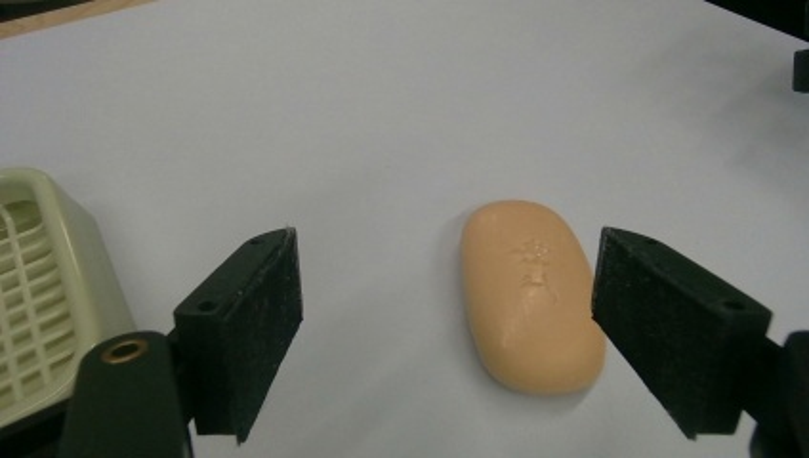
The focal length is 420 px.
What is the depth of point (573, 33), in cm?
33.5
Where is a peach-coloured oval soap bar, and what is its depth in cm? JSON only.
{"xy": [537, 334], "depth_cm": 16.0}
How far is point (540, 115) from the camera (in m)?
0.273
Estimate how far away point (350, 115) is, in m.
0.264
